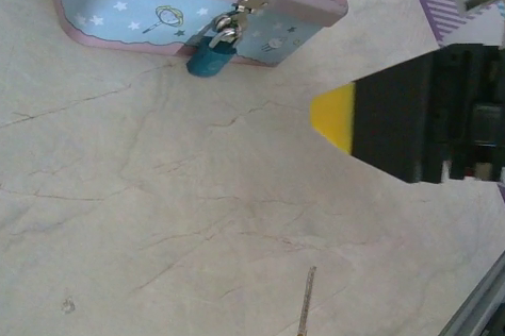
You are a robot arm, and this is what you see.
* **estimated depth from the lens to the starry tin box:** 0.212 meters
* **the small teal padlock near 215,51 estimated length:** 0.044 meters
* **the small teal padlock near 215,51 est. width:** 0.021 meters
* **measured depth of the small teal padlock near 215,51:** 0.261 meters
